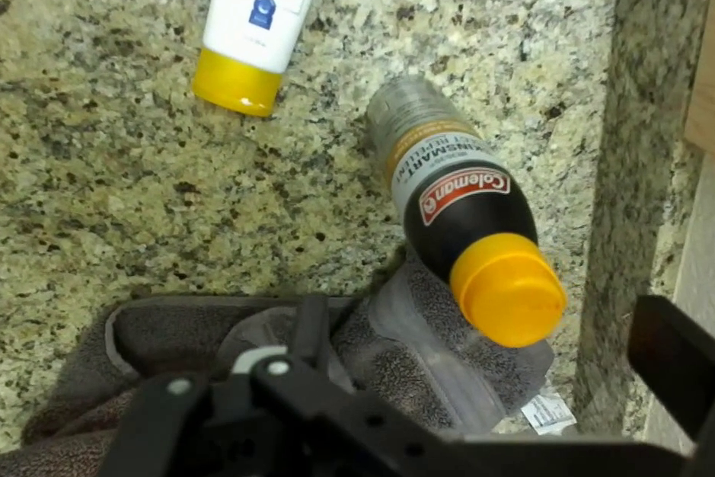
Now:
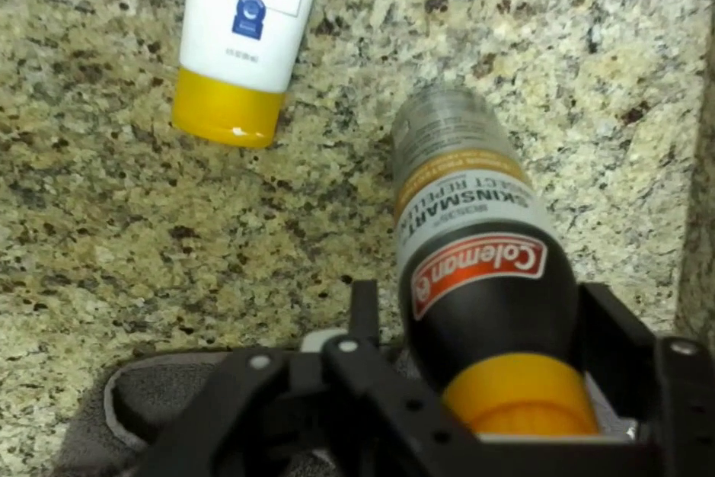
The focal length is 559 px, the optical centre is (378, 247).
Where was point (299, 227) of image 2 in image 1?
[284, 189]
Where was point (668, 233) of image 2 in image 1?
[580, 211]
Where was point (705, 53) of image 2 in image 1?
[607, 67]
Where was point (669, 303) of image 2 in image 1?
[581, 271]
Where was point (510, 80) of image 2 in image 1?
[460, 78]
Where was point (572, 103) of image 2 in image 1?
[507, 99]
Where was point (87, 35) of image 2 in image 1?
[125, 16]
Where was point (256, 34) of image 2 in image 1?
[266, 25]
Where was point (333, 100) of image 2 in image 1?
[320, 84]
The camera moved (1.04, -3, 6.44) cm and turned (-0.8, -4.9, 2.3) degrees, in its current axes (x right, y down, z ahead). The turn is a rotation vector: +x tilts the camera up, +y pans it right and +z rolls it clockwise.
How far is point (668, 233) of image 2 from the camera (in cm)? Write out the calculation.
Same point in image 1: (580, 211)
Lens distortion: small
Without the rotation = (580, 211) rotated by (0.8, 4.9, -2.3) degrees = (634, 192)
Disparity in y = 192 - 233 = -41 px
Pixels from centre = 192 - 247 = -55 px
Depth = (focal length * move down - pixels from centre * move ahead) / disparity = (559 * (-3) - (-55) * 6.44) / (-41) = (-1677 - (-354.2)) / (-41) = -1322.8 / (-41) = 32.3 cm
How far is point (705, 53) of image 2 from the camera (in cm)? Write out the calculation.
Same point in image 1: (607, 67)
Lens distortion: small
Without the rotation = (607, 67) rotated by (0.8, 4.9, -2.3) degrees = (658, 41)
Disparity in x = 658 - 705 = -47 px
Pixels from centre = 658 - 378 = 280 px
Depth = (focal length * move right - pixels from centre * move ahead) / disparity = (559 * 1.04 - 280 * 6.44) / (-47) = (581.36 - 1803.2) / (-47) = -1221.84 / (-47) = 26.0 cm
